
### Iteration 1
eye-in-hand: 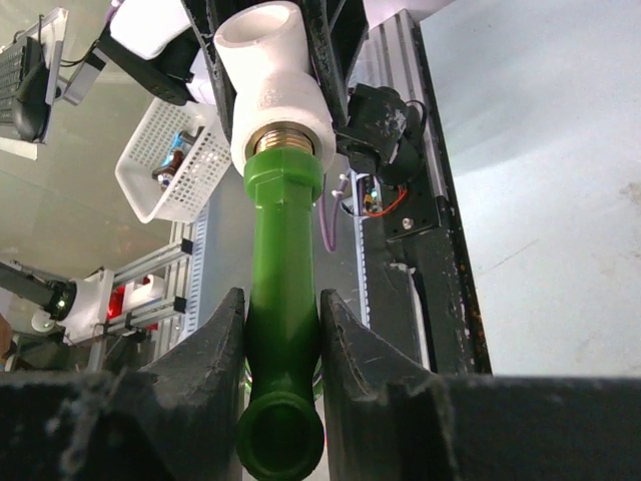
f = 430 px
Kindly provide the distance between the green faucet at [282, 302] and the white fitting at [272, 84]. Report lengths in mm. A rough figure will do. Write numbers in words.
Seventy-eight millimetres.
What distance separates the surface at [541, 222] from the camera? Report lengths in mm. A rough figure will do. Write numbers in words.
Four hundred seventy-four millimetres.
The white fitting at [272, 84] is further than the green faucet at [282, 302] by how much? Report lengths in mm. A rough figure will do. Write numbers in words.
Thirty-one millimetres.

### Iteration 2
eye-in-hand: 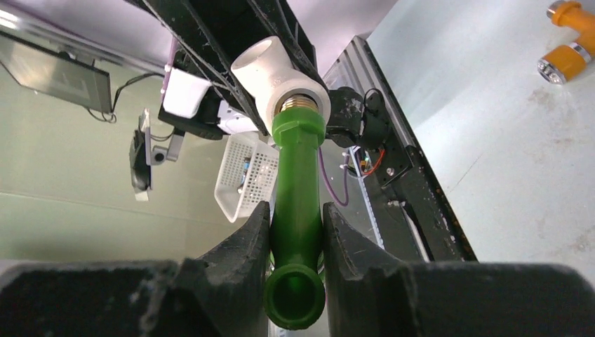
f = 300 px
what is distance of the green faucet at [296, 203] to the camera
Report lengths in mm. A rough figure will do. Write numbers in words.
One hundred twenty-three millimetres.
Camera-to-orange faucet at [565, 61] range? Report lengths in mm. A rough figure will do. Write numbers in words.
Three hundred twenty-three millimetres.
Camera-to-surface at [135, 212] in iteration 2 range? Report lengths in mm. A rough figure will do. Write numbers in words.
One thousand five hundred thirty-six millimetres.
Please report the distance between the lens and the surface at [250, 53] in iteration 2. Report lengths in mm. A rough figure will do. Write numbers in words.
One hundred eighty-two millimetres.
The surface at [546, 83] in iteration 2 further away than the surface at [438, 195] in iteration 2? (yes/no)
No.
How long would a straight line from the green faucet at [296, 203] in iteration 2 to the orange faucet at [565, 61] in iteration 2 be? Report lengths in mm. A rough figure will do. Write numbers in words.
Three hundred seventy-five millimetres.
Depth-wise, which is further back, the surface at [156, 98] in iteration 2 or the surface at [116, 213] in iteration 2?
The surface at [116, 213] in iteration 2.
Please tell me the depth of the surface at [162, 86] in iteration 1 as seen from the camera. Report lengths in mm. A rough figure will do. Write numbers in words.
Five hundred one millimetres.
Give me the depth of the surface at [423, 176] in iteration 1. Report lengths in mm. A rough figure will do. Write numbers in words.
Five hundred seventy-four millimetres.
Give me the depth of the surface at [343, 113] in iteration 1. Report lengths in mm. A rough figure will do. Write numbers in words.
One hundred sixty-five millimetres.
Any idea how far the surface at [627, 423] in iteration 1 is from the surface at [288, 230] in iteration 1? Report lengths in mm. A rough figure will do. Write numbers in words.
One hundred five millimetres.
